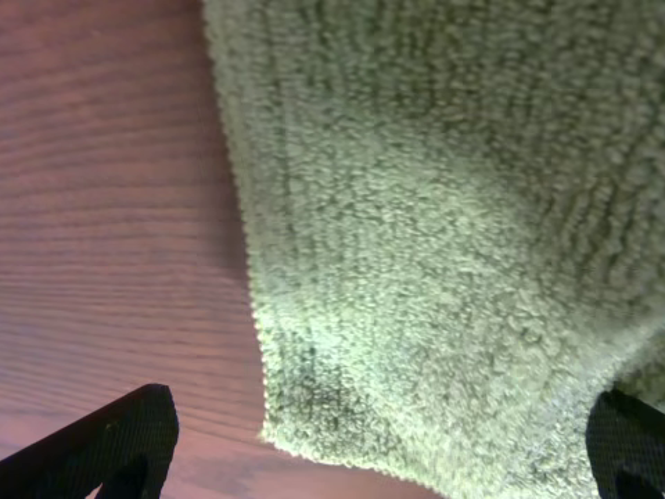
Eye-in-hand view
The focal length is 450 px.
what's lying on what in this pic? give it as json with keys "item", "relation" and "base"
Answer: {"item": "green towel", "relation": "on", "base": "brown wood-look surface"}
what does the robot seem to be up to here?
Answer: probably handling or folding a cloth
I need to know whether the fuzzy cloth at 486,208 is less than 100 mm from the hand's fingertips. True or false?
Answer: True
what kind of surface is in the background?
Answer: a reddish-brown surface with a wood-grain look
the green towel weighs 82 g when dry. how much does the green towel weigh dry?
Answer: 82 g
